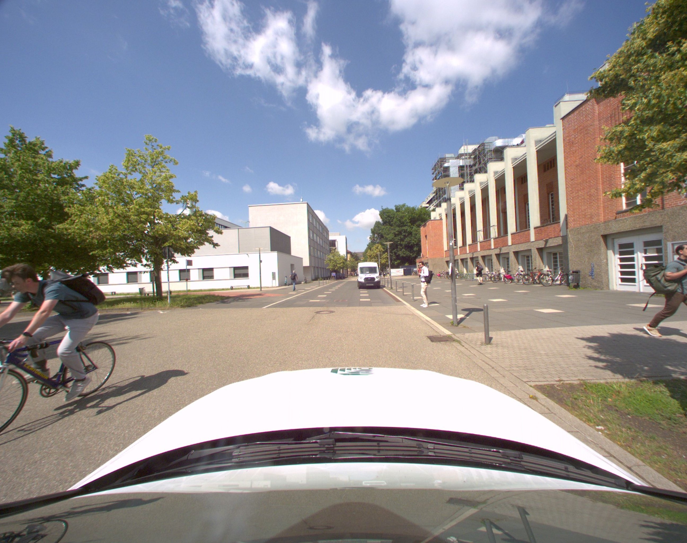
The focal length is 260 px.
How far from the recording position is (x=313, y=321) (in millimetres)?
8057

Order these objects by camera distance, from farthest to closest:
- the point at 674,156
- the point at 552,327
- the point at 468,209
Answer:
the point at 468,209, the point at 552,327, the point at 674,156

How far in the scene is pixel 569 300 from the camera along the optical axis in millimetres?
9358

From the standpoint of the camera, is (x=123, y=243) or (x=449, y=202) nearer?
(x=449, y=202)

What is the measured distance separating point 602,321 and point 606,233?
8.52 meters

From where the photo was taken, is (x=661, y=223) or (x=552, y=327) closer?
(x=552, y=327)

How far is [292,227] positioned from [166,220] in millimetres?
38570

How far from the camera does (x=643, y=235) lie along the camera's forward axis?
34.0 feet

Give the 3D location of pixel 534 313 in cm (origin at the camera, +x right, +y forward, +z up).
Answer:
(538, 743, -125)

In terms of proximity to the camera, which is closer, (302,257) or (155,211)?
(155,211)

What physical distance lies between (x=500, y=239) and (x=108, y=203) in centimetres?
2753

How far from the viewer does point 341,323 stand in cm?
758

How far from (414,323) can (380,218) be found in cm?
7121

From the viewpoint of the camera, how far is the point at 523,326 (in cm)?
615

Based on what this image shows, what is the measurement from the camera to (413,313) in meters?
8.85

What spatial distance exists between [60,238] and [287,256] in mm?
25077

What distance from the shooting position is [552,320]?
6471 millimetres

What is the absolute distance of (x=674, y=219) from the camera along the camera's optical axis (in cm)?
900

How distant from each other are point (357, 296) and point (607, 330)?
1190 centimetres

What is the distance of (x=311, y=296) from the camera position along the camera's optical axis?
16531mm

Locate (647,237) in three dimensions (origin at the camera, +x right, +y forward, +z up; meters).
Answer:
(11.88, 10.21, 1.26)

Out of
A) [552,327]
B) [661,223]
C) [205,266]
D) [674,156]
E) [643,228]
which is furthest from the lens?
[205,266]

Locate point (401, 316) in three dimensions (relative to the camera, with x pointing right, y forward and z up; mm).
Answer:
(1742, 8387, -1501)
